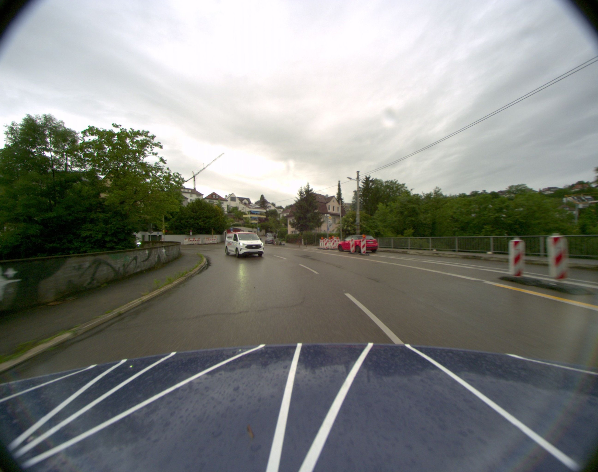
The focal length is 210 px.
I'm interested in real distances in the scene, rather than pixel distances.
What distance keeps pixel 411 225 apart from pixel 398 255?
78.6 ft

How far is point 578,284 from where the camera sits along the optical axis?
5774 millimetres

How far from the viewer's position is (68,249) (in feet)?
67.8

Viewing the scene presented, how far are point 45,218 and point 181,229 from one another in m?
24.9

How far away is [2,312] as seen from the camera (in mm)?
3876

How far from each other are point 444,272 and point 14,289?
11868 millimetres

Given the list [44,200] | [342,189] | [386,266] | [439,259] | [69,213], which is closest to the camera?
[386,266]

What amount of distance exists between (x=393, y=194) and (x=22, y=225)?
74.9m

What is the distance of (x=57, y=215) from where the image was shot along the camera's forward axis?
19.3 metres

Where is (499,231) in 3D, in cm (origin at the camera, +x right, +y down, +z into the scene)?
(2621, -97, 2758)

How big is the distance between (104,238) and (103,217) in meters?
2.05

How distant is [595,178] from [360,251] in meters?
11.3

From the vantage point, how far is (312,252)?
63.8 ft

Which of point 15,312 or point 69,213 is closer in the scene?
point 15,312

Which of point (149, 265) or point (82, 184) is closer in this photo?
point (149, 265)

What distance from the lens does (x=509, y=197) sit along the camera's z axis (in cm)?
2939

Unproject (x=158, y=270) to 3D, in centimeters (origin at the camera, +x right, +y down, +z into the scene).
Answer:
(-674, 155, 1001)

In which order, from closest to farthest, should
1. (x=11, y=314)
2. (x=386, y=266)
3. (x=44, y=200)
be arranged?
(x=11, y=314) → (x=386, y=266) → (x=44, y=200)

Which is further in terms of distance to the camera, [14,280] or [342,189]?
[342,189]

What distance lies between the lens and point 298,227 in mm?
44322

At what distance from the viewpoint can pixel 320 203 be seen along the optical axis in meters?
48.5

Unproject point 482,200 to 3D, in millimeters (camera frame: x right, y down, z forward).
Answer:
(26941, -5557, 30984)

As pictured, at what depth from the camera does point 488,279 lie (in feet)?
22.3
